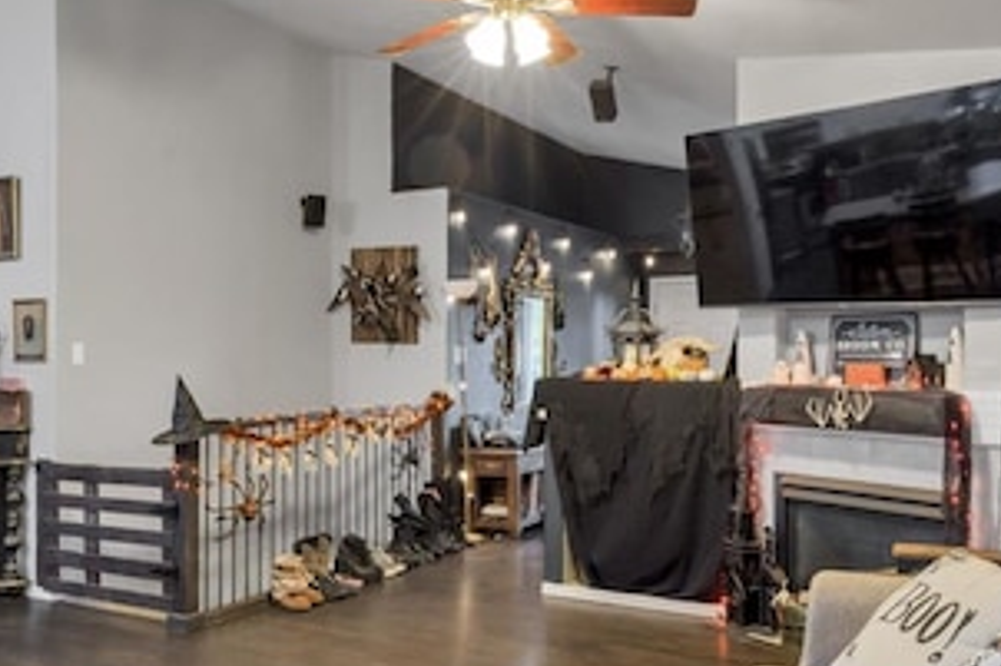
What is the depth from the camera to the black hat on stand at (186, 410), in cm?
481.6
